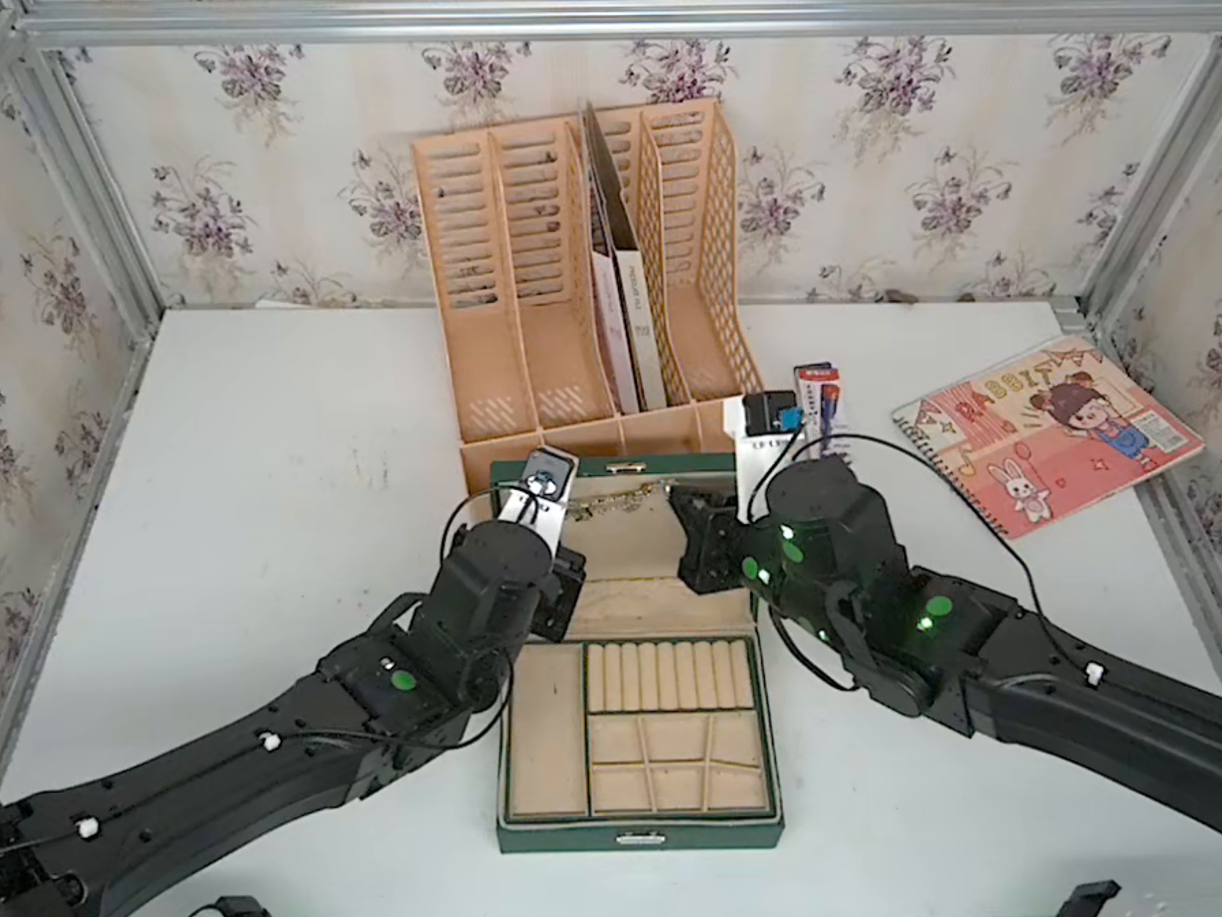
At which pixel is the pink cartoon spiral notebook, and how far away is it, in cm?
(1044, 438), 110.3 cm
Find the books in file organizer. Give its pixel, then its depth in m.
(629, 274), 0.868 m
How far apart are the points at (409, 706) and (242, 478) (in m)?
0.559
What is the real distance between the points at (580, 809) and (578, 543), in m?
0.215
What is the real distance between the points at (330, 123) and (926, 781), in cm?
88.3
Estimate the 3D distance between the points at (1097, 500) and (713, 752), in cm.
51.7
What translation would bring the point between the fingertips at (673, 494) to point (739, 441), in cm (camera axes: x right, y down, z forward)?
4.0, -4.6, -9.0
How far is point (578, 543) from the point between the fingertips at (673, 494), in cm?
11.7
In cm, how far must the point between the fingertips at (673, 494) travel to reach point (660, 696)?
19.1
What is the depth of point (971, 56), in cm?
104.2
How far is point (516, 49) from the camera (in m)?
1.029
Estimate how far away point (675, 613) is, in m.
0.910
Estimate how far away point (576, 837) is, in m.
0.787
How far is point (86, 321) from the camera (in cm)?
113.6
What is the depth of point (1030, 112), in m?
1.089
